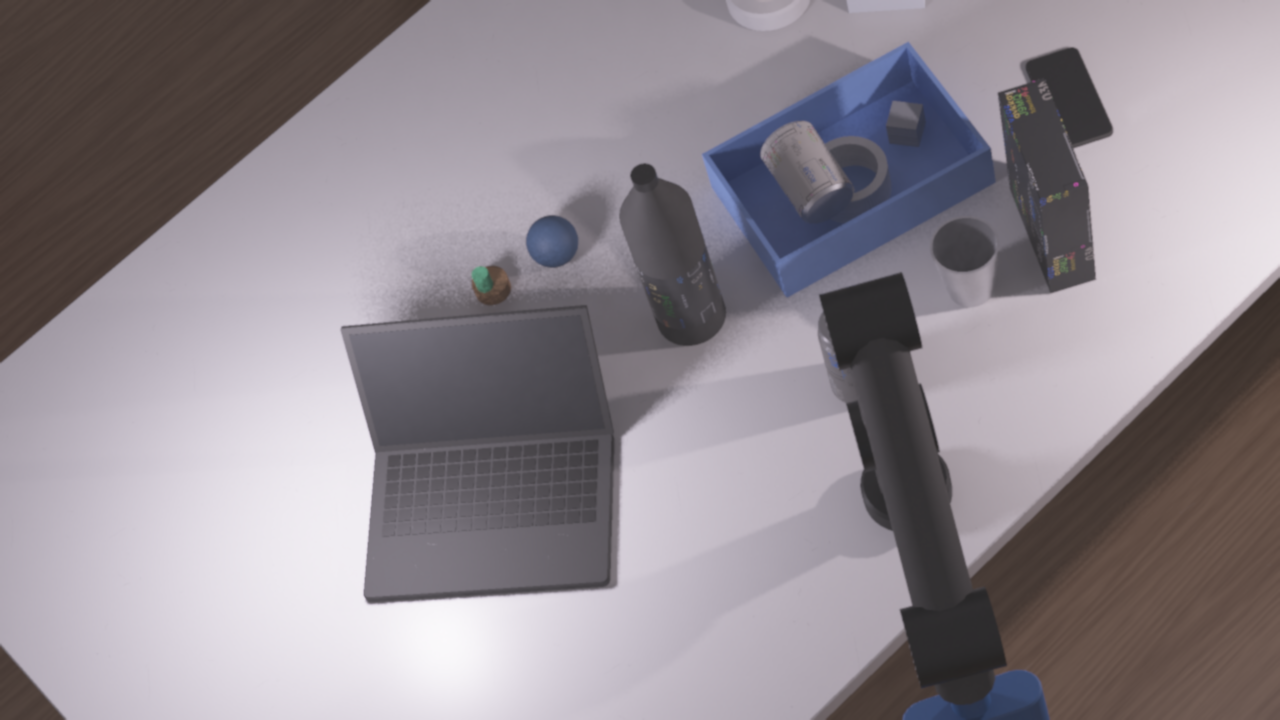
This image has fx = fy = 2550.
> Where along the depth axis is the block at pixel (905, 124), counting from the camera?
Approximately 3.20 m.
> How far away from the viewer does the cylinder at pixel (482, 279) sit?
Approximately 3.20 m.
> What depth does the camera see point (518, 150) at?
Approximately 3.35 m.
> what is distance of the ball at pixel (552, 241) to the camera
Approximately 3.19 m.
> Can you tell how far the phone at pixel (1073, 95) is from the camera?
Approximately 3.21 m.
> Need depth of point (424, 450) from the camera.
Approximately 3.13 m.
